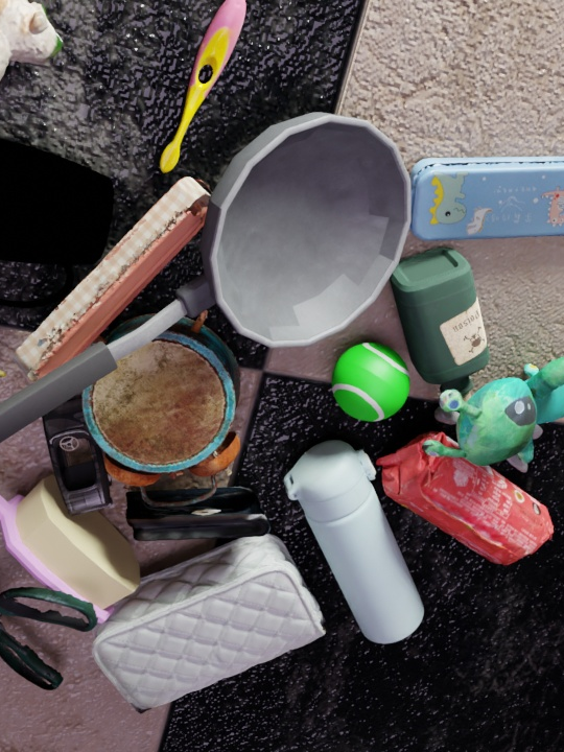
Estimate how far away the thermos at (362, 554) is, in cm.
87.1
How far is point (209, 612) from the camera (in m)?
0.84
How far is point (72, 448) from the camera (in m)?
0.75
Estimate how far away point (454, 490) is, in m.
0.82
